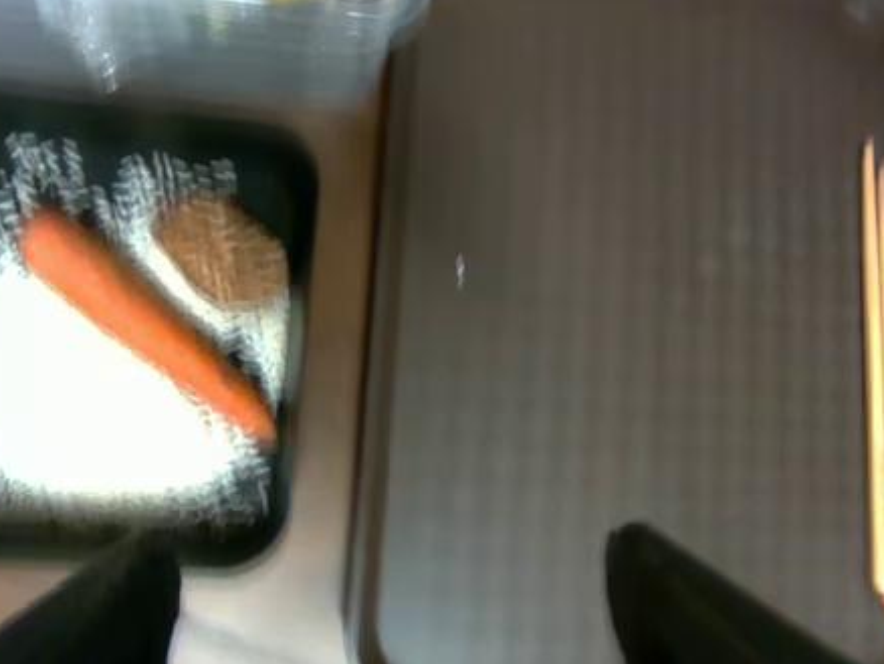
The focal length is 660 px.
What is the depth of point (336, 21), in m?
0.241
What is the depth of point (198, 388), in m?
0.282
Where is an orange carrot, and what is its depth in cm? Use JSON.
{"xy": [73, 263], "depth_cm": 26.8}
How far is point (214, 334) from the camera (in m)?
0.299
